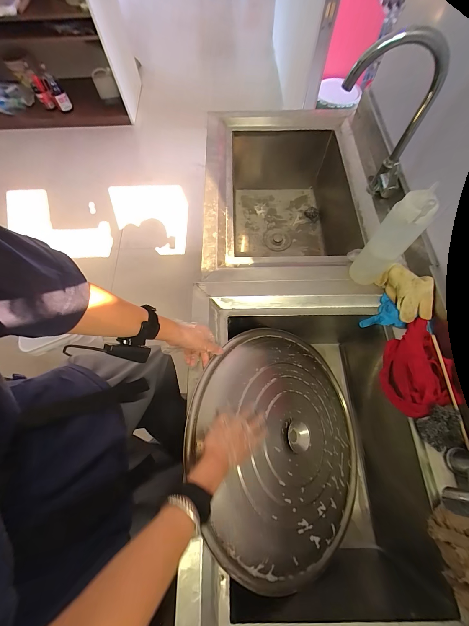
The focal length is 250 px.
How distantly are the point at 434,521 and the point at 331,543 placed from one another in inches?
8.85

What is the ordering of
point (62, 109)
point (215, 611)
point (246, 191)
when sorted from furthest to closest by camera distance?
point (62, 109), point (246, 191), point (215, 611)

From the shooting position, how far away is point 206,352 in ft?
1.758

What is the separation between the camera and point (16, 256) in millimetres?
234

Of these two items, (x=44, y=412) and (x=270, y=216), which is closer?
(x=44, y=412)

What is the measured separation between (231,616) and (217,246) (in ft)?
2.370

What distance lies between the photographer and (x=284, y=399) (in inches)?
23.32

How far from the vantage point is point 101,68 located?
182.7cm

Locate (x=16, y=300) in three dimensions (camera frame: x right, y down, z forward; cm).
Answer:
(-20.4, -1.2, 23.7)

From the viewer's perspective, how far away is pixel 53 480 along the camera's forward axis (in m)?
0.303

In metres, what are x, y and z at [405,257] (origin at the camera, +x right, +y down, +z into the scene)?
(0.422, -0.137, 0.622)

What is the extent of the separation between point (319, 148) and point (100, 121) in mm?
2047

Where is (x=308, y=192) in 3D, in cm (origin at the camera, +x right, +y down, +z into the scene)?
(32.4, -52.9, 110.6)

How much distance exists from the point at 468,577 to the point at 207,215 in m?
0.872

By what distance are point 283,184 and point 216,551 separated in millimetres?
1187

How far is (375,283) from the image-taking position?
62.2cm

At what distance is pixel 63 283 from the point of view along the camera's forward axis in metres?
0.277

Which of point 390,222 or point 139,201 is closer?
point 390,222

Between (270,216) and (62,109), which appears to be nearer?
(270,216)

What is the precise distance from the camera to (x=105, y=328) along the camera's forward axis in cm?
34.3

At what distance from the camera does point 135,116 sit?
6.527 feet

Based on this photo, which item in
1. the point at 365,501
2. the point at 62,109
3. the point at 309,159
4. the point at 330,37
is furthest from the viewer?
the point at 62,109

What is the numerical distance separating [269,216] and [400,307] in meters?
0.672
